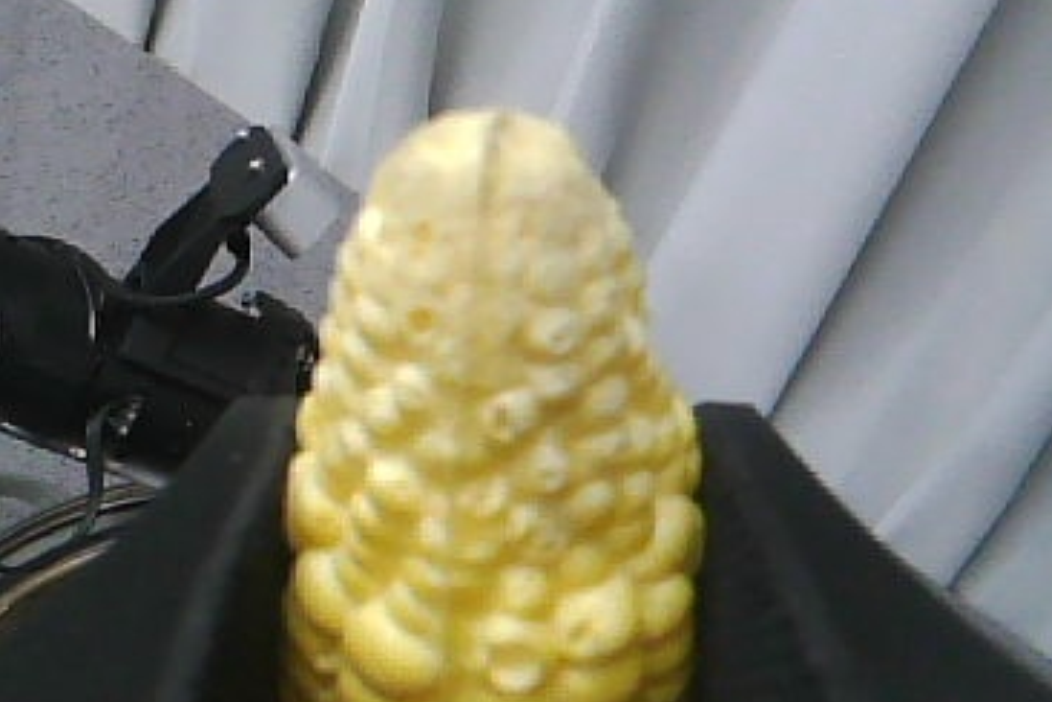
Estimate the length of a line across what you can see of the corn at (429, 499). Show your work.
True span ≈ 3.0 cm
Endpoints: (288, 499), (691, 499)
Span in pixels = 691 − 288 = 403 px
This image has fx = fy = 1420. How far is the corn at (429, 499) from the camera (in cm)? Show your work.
Depth = focal length × true span ÷ span in pixels = 1420 × 3.0 ÷ 403 = 10.6 cm
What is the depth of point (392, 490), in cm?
9.8
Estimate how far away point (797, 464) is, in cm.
10.6
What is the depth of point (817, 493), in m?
0.10
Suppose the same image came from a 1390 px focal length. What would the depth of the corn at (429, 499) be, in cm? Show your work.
Depth = focal length × true span ÷ span in pixels = 1390 × 3.0 ÷ 403 = 10.3 cm
